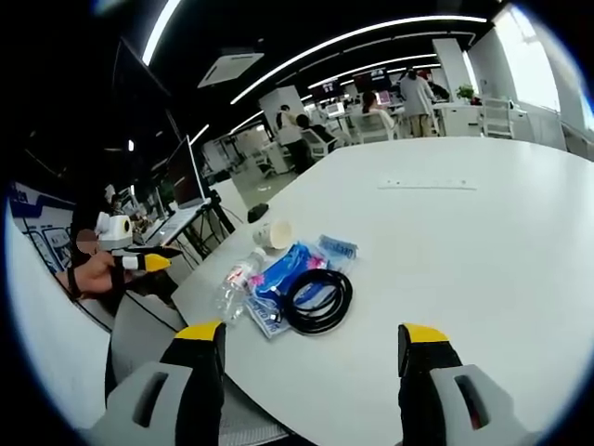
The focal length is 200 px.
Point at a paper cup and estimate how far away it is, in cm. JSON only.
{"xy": [273, 234], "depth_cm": 44.2}
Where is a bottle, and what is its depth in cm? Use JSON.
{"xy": [229, 296], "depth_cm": 35.6}
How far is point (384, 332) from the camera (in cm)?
21.8
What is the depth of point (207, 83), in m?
2.259
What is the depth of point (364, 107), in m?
2.041
